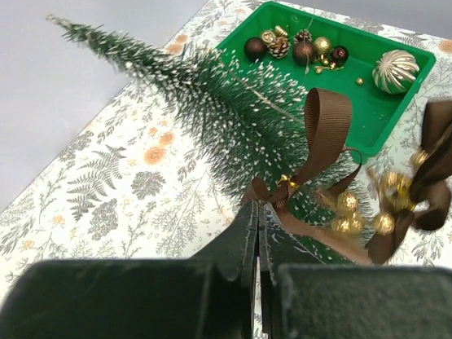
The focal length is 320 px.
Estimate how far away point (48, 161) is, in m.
0.60
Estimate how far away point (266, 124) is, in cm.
17.4
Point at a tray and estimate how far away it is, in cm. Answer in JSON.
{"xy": [379, 110], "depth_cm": 57.5}
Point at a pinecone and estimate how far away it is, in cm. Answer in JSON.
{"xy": [279, 49], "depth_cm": 65.1}
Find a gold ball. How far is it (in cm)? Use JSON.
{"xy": [383, 222], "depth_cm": 20.1}
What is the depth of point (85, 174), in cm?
58.4
